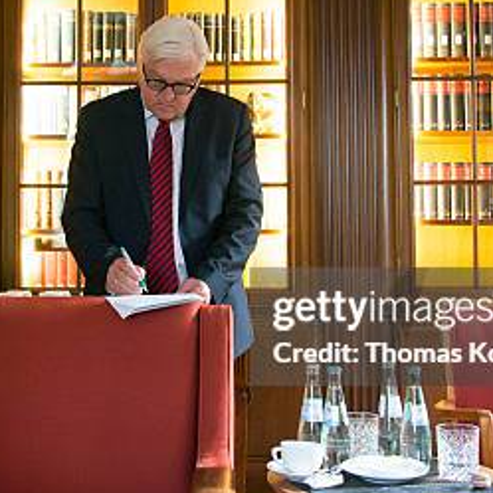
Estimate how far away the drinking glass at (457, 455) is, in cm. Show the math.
Endpoints: (456, 422), (456, 481)
Real size ≈ 14.3 cm
Apparent size = 481 − 422 = 59 px
Focal length ≈ 930 px
Distance = focal length × real size ÷ apparent size = 930 × 14.3 ÷ 59 = 225.4 cm
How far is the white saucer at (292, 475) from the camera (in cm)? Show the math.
Endpoints: (266, 464), (313, 474)
Real size ≈ 11.6 cm
Apparent size = √((313 − 266)² + (474 − 464)²) = 48 px
Distance = focal length × real size ÷ apparent size = 930 × 11.6 ÷ 48 = 224.8 cm
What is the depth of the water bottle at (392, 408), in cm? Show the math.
Endpoints: (390, 361), (390, 455)
Real size ≈ 23.9 cm
Apparent size = 455 − 361 = 94 px
Distance = focal length × real size ÷ apparent size = 930 × 23.9 ÷ 94 = 236.5 cm
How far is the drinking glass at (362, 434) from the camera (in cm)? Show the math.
Endpoints: (363, 411), (363, 455)
Real size ≈ 10.9 cm
Apparent size = 455 − 411 = 44 px
Distance = focal length × real size ÷ apparent size = 930 × 10.9 ÷ 44 = 230.4 cm
